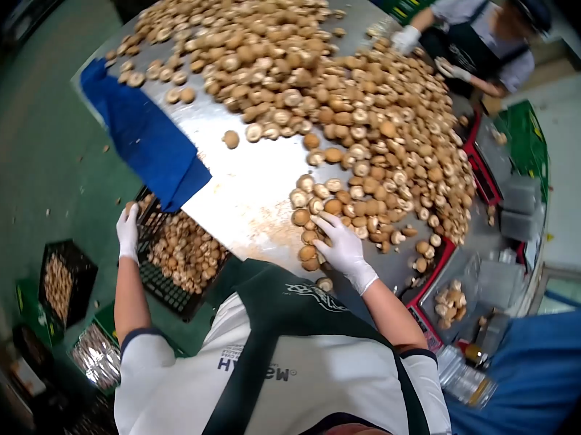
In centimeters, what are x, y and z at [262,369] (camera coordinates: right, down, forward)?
(-2.7, 14.9, 18.0)

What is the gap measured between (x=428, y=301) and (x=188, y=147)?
737mm

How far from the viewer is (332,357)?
0.202 m

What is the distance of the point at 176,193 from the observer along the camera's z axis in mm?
471

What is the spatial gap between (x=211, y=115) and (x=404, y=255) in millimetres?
673

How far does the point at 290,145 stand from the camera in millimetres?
538

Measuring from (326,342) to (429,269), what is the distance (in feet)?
1.800

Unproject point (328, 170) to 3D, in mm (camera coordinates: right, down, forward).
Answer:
(94, -117, 546)

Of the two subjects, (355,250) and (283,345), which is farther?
(355,250)

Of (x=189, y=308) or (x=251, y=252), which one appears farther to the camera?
(x=189, y=308)

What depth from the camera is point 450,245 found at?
552 mm

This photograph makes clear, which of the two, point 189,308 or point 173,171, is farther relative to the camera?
point 189,308

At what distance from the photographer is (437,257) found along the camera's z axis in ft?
1.846

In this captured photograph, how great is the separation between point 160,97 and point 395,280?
0.863m

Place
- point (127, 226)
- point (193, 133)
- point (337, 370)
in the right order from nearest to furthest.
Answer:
point (337, 370)
point (127, 226)
point (193, 133)

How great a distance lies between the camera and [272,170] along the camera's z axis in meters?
0.526

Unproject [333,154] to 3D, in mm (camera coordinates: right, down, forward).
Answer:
(104, -153, 523)

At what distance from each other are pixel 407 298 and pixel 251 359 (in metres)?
0.543

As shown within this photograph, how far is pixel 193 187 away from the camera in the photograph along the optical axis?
0.482 meters

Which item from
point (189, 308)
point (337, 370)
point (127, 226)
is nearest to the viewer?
point (337, 370)

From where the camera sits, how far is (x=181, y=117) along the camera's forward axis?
18.40 inches

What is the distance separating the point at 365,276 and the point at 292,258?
7.26 inches

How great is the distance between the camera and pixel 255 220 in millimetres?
515
